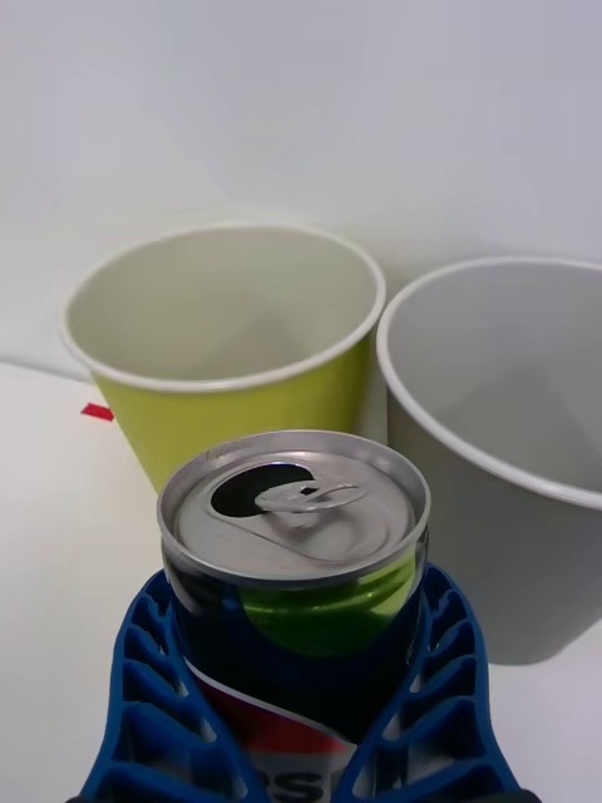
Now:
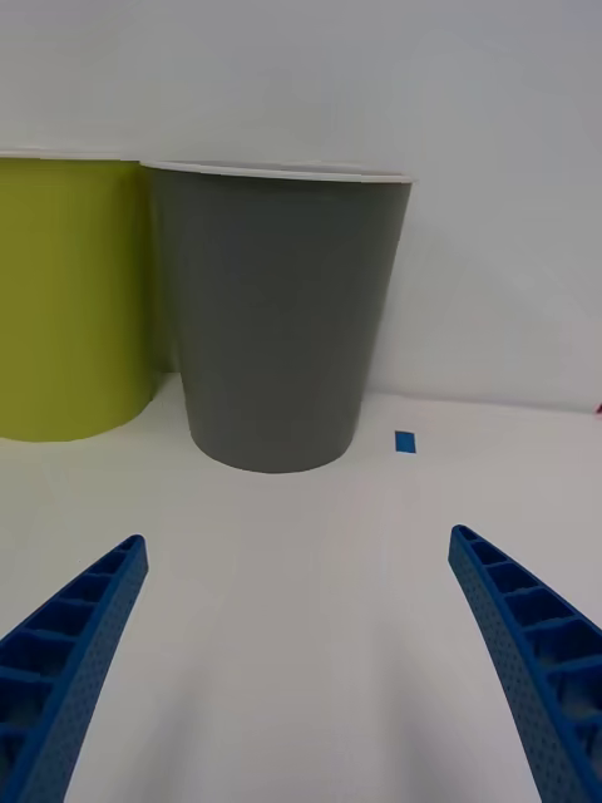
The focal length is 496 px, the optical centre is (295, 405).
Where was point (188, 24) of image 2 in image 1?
[435, 70]
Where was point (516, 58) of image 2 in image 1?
out of view
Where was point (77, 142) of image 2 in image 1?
[268, 216]
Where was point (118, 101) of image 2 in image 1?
[323, 170]
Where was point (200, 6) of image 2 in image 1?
[457, 43]
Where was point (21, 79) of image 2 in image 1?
[205, 146]
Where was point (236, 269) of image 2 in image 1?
[507, 545]
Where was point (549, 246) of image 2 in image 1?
out of view
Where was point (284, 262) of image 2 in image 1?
[580, 556]
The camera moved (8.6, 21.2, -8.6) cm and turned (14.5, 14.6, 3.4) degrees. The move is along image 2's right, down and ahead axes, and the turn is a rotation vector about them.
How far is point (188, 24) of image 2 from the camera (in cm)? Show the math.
Match in image 1: (435, 70)
Lens distortion: too large to triangulate
Depth by eye ≈ 42.6 cm
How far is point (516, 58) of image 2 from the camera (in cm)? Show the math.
Match in image 1: out of view, so can't triangulate
Depth by eye ≈ 41.0 cm
